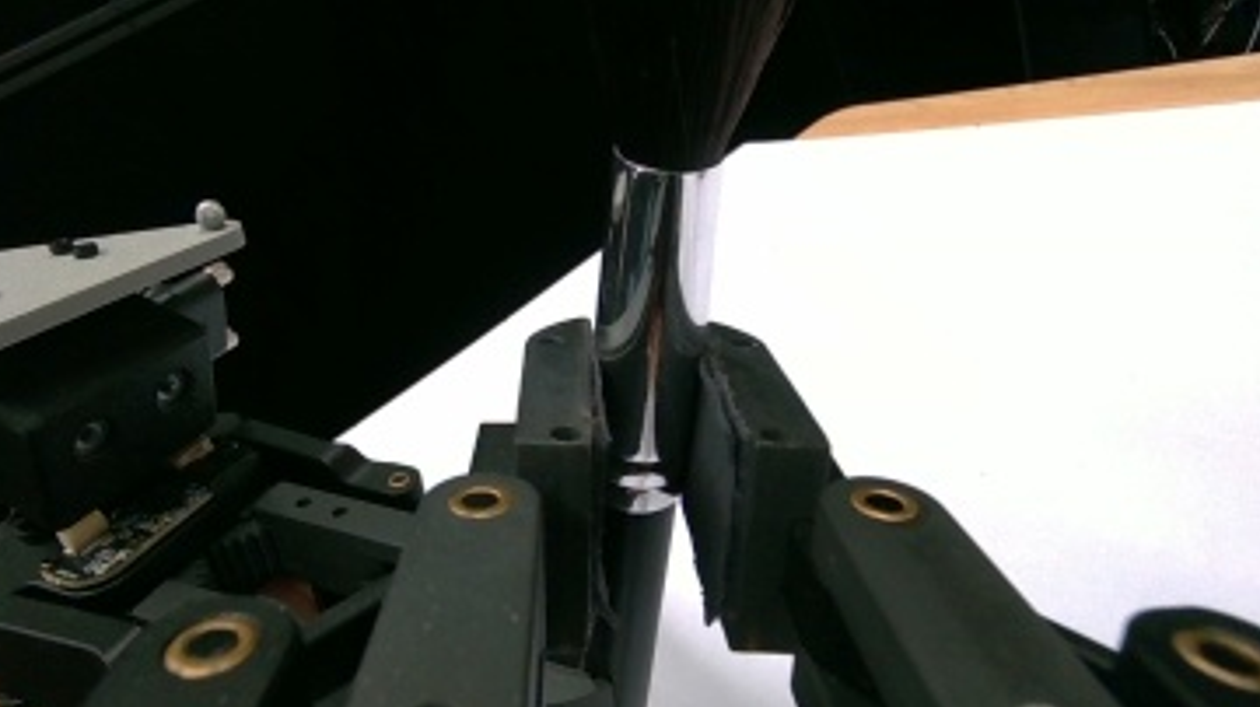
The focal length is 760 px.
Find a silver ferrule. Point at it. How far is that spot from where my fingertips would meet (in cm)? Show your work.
Where the fingertips would meet: pixel (632, 401), depth ≈ 11.2 cm
Silver ferrule: pixel (663, 201), depth ≈ 7.9 cm
Forward = object depth - fingertip depth = 7.9 - 11.2 = -3.3 cm
Right of the fingertips ≈ 0.1 cm
Down from the fingertips ≈ -2.3 cm
Straight-line distance = sqrt(forward^2 + right^2 + down^2) = sqrt((-3.3)^2 + 0.1^2 + (-2.3)^2) = 4.0 cm
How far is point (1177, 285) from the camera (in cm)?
25.9
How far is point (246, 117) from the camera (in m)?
0.784
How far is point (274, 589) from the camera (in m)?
0.165
